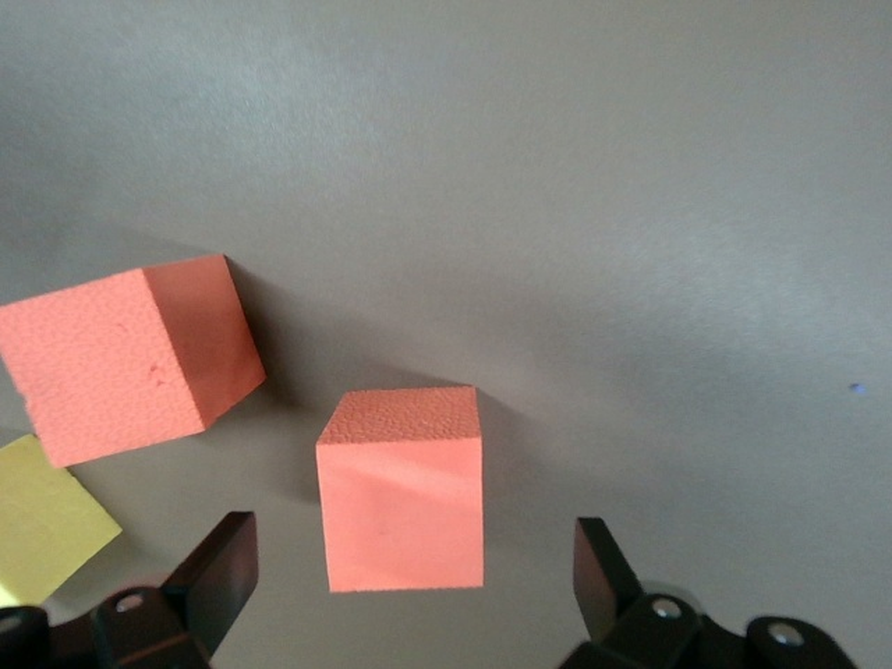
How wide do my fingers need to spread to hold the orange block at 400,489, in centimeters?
It's about 5.9 cm across.
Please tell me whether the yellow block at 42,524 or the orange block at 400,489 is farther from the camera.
The yellow block is more distant.
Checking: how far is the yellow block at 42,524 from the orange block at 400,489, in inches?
6.6 in or so.
